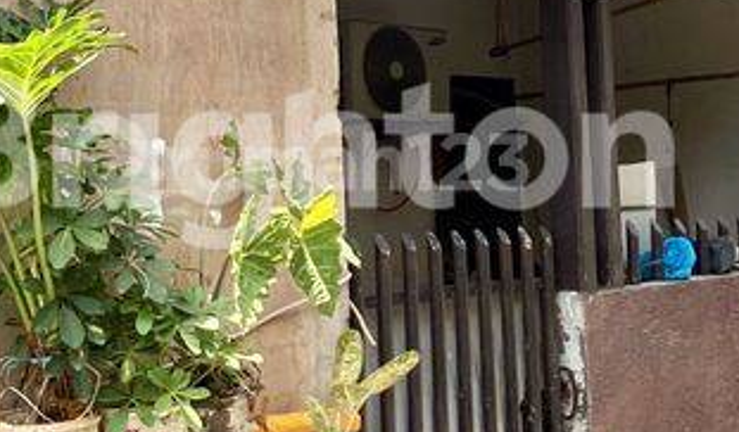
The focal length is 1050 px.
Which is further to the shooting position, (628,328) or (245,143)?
(628,328)

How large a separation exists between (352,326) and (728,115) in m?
4.59

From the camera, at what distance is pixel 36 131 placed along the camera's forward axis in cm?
266

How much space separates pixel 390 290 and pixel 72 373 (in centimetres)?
161

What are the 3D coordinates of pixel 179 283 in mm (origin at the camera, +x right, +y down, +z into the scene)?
(-609, 215, 3331)

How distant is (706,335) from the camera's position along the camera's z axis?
5.19 metres

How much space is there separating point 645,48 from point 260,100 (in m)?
5.20

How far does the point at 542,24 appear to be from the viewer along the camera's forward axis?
4.84 meters

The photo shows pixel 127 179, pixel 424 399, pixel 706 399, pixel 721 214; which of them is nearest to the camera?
pixel 127 179

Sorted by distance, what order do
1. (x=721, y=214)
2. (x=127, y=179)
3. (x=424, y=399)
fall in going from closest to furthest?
(x=127, y=179)
(x=424, y=399)
(x=721, y=214)

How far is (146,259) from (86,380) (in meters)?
0.34

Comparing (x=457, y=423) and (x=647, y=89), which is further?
(x=647, y=89)

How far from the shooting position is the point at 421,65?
8079mm

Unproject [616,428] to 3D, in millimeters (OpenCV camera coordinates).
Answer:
(1064, 917, 4685)

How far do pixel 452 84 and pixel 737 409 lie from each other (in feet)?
13.1

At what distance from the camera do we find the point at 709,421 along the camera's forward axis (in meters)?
5.17

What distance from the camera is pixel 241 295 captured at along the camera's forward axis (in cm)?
293

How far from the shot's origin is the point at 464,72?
8.71m

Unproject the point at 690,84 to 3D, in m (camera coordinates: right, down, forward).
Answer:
(2.32, -0.97, 7.75)

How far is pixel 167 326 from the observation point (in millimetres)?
2676

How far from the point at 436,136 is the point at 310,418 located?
5105 millimetres

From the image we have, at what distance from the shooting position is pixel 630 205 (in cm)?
565

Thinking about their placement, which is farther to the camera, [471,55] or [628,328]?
[471,55]
